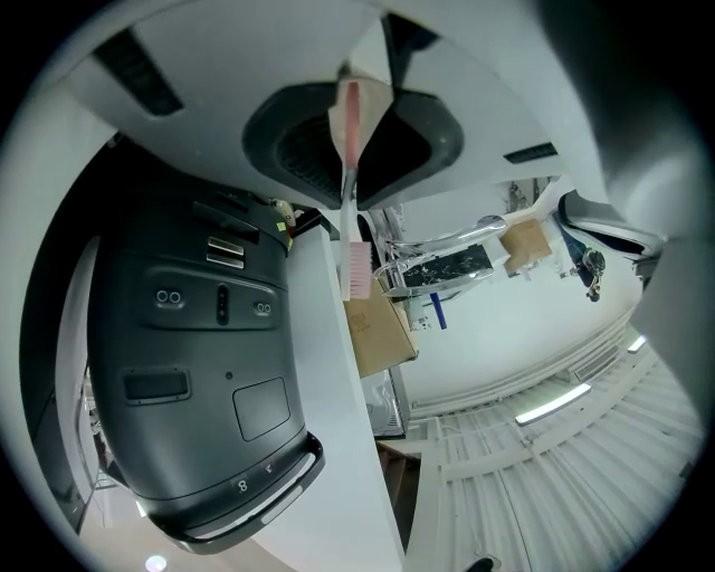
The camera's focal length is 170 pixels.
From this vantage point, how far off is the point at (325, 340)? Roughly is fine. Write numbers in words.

Sixty-six centimetres

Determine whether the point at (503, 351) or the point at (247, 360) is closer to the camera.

The point at (247, 360)

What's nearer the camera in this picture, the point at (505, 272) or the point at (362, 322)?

The point at (362, 322)

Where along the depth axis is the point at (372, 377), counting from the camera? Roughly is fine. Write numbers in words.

One hundred forty centimetres

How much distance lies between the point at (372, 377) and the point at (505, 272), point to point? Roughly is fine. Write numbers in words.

Three hundred fourteen centimetres

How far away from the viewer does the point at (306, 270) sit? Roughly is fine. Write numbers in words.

Seventy-five centimetres

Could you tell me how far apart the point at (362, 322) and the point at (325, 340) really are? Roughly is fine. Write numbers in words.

Twenty centimetres

